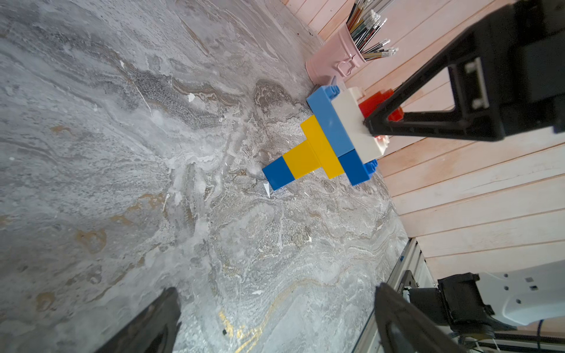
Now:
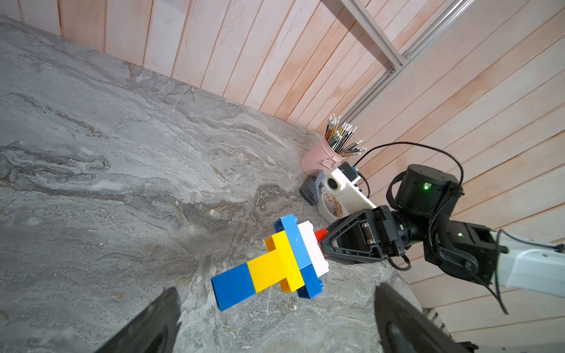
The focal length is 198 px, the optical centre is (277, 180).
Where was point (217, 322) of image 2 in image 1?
[213, 262]
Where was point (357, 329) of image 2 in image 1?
[366, 259]
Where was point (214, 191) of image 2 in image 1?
[193, 66]
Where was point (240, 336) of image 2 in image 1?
[248, 278]
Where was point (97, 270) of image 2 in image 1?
out of view
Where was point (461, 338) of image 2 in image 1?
[435, 263]
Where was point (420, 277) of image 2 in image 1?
[409, 209]
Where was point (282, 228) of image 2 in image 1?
moved
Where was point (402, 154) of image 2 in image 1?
hidden
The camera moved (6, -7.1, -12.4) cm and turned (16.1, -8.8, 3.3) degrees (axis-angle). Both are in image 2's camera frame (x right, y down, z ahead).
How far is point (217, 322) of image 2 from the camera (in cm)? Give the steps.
In image 1: (213, 262)
Lens distortion: small, but non-square pixels can throw off triangulation
Estimated depth ~ 27.9 cm
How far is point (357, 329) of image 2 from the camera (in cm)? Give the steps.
In image 1: (366, 259)
Lens distortion: small, but non-square pixels can throw off triangulation
Estimated depth ~ 41.4 cm
